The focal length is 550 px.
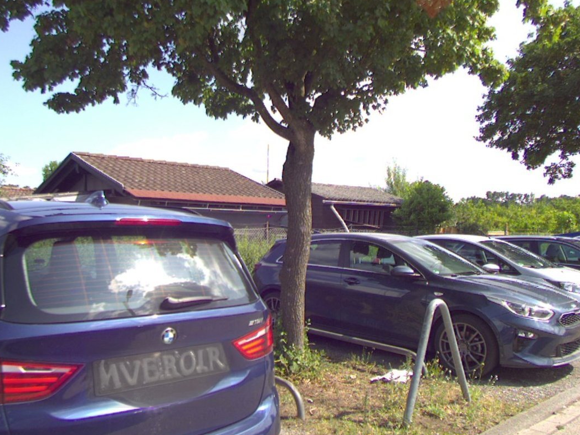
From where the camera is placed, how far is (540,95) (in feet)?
50.0

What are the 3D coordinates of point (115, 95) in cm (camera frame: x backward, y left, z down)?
(-572, 186, -125)

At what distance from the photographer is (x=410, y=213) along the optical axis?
18591mm

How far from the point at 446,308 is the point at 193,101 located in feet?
12.2

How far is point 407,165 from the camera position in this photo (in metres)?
54.1

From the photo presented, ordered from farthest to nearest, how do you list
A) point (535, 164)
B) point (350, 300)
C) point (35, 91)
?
point (535, 164) → point (350, 300) → point (35, 91)

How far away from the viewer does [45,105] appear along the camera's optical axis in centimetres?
523

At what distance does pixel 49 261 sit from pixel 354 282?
4.95 meters

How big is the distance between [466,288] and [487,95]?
13869mm

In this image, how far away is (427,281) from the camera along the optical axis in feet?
20.7

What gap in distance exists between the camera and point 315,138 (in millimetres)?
5543

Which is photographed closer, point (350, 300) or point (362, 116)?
point (362, 116)

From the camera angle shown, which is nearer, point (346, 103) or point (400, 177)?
point (346, 103)

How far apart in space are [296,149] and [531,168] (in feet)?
51.8

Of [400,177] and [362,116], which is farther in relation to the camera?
[400,177]

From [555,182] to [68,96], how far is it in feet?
65.5

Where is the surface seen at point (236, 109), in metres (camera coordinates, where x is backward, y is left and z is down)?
(-5.89, 0.58, -1.11)

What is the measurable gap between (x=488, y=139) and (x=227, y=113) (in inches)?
553

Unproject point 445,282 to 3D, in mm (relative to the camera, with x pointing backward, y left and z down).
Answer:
(-6208, -1677, 693)

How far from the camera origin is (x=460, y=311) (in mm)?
6317

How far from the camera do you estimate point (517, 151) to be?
1749 centimetres

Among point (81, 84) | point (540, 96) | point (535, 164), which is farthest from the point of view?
point (535, 164)

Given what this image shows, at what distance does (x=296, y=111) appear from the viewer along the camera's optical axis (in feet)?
17.8
